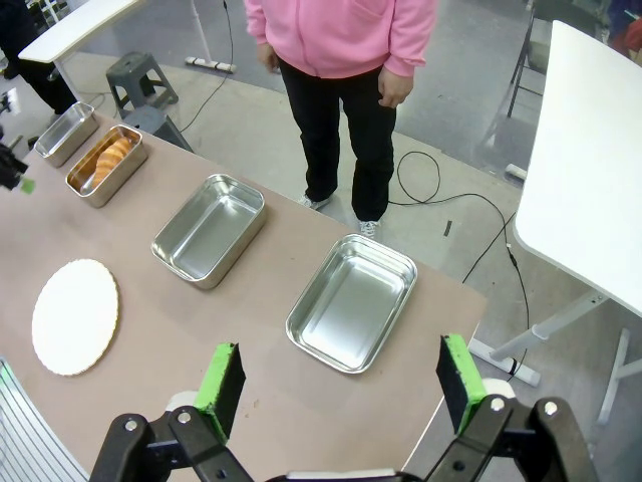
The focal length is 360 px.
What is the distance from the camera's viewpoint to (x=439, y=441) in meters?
1.220

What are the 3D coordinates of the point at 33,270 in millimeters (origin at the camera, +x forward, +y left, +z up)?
(612, 627, -49)

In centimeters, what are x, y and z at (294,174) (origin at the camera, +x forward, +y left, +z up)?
(185.6, 14.2, 38.3)

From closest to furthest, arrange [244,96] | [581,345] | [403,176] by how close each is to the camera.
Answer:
[581,345], [403,176], [244,96]

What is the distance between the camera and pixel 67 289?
575mm

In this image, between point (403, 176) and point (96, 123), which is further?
point (403, 176)

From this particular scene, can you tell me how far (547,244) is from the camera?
57.7cm

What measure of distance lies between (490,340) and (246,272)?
3.886 ft

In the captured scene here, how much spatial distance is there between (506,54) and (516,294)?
2034 mm

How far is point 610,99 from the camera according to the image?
790 millimetres

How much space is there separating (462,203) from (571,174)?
1045 mm

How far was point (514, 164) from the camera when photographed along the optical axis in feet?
5.878

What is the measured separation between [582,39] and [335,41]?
3.489 ft

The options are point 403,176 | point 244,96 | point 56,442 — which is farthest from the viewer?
point 244,96

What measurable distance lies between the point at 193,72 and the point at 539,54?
2.402 metres

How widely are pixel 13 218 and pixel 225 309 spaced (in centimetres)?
67.9

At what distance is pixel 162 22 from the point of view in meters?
2.934

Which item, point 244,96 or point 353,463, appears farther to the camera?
point 244,96

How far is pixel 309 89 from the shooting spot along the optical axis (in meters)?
1.007

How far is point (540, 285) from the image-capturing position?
4.757 feet

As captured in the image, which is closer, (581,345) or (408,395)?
(408,395)

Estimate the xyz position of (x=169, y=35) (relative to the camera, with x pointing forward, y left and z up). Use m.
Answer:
(2.744, 1.411, 1.961)

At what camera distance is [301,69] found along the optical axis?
89.9cm
